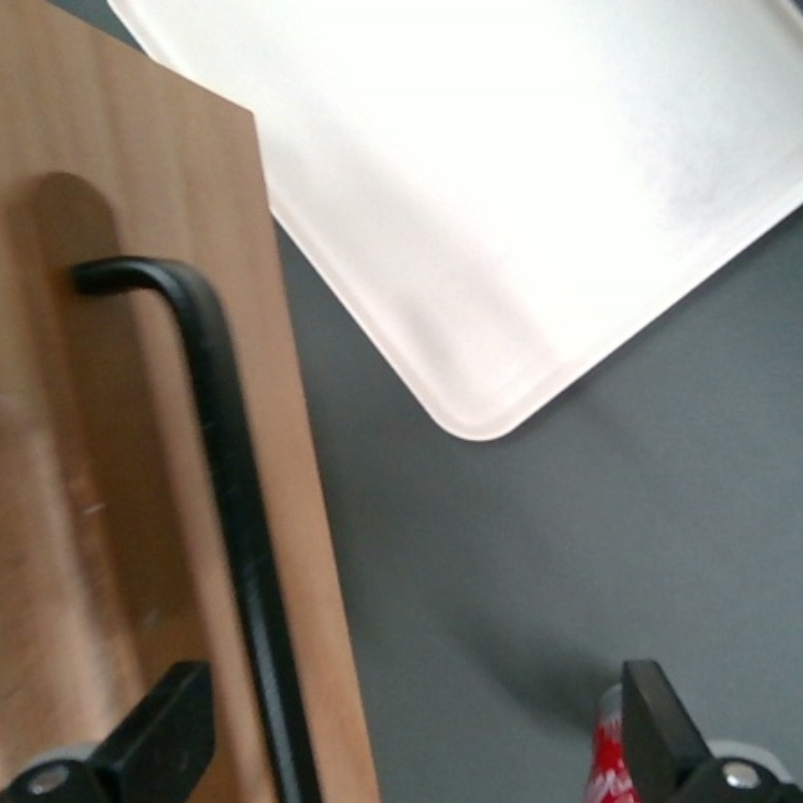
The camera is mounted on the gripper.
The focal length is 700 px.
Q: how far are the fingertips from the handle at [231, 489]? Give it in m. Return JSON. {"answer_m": 0.057}
